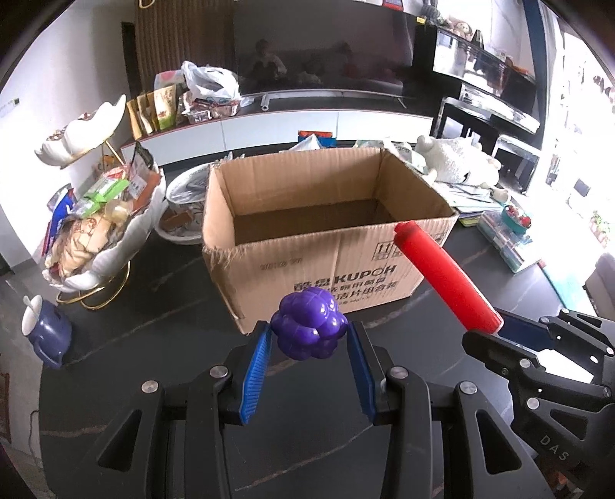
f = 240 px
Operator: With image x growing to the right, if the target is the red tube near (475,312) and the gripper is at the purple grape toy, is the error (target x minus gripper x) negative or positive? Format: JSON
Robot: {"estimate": "positive"}
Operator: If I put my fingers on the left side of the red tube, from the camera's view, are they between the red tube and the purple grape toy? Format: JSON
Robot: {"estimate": "yes"}
